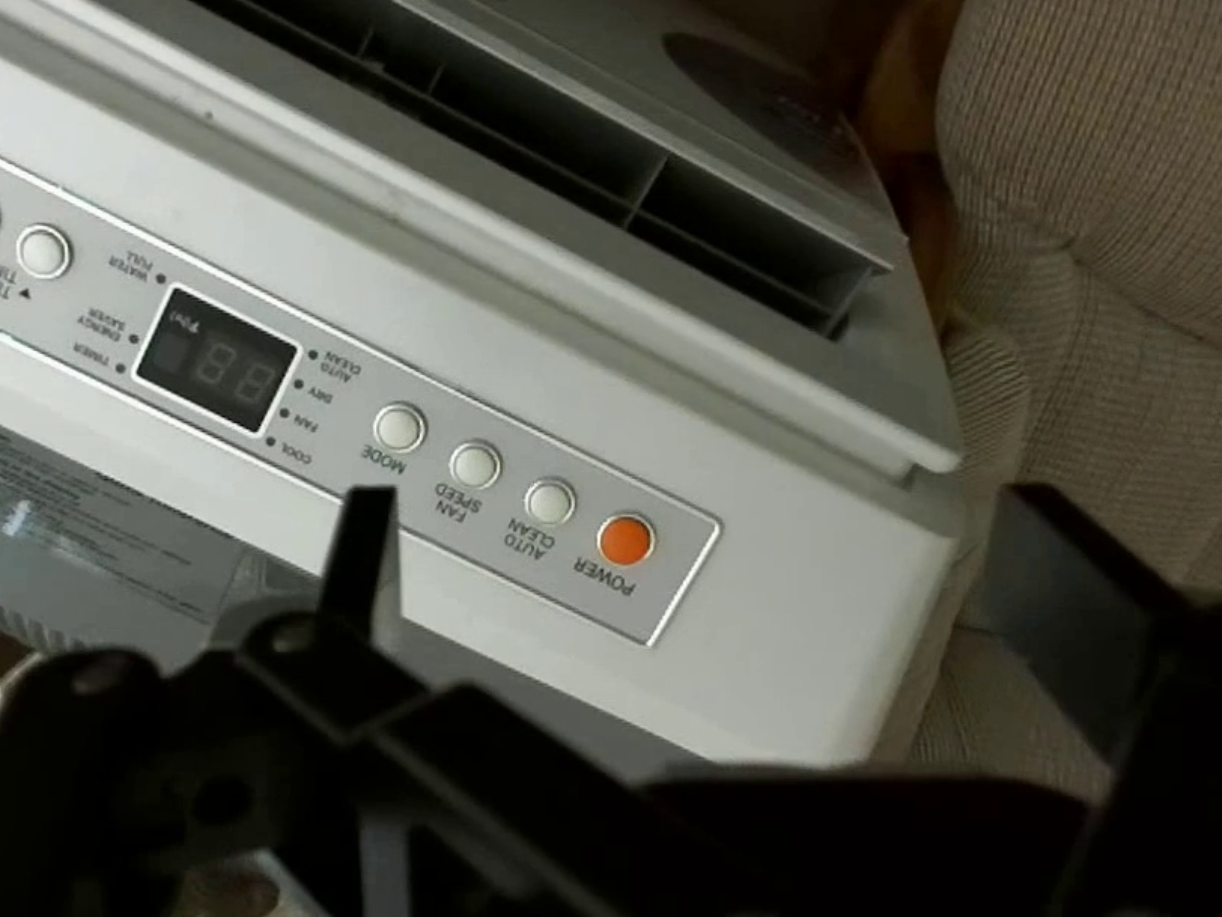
Give your best guess for how wide the display seen at (220,360) is. Use mm. Just the number. 40
Give me the direct distance from the orange power button seen at (625,542) to the display seen at (220,360). Use mm. Just the number. 133
depth of the orange power button seen at (625,542)
Use mm. Just the number. 337
